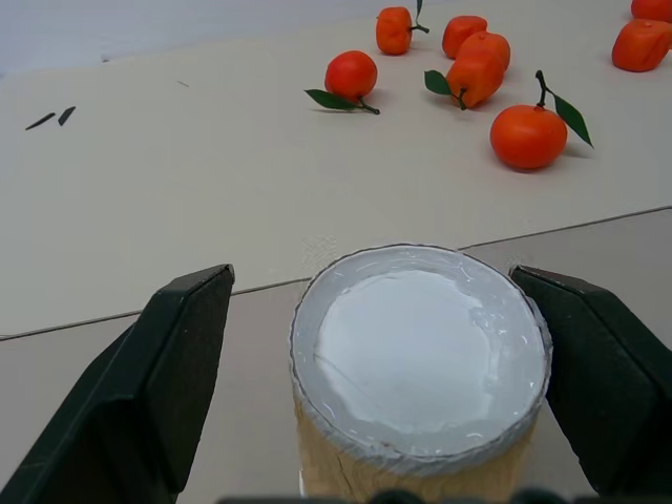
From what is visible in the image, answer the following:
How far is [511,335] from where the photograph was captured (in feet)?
0.253

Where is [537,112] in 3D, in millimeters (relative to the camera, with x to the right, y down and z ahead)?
(120, -85, 246)

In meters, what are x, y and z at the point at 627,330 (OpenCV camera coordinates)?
(0.048, 0.013, 0.067)

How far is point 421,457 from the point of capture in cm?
6.4

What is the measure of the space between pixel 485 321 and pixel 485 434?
22 millimetres

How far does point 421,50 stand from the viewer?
0.425 metres

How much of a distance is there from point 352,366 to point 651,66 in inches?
16.58

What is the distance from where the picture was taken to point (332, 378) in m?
0.076

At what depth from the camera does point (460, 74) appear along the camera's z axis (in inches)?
12.21

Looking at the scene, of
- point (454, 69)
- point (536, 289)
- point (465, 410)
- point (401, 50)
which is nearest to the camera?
point (465, 410)

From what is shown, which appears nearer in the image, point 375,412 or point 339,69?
point 375,412

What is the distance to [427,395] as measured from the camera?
2.86 inches

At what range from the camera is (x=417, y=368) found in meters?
0.077

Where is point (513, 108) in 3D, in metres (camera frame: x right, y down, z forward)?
(0.110, -0.090, 0.254)

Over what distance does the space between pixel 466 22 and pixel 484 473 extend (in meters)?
0.410

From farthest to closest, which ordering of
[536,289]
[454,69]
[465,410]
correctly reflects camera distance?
1. [454,69]
2. [536,289]
3. [465,410]

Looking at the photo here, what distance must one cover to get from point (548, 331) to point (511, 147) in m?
0.200

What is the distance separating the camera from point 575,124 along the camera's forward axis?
0.260 m

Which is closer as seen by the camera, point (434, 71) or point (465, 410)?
point (465, 410)

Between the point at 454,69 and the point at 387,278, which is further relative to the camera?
the point at 454,69

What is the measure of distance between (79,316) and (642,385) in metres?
0.234

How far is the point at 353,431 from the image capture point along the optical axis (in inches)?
2.71

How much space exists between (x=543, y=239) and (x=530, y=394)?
0.587ft
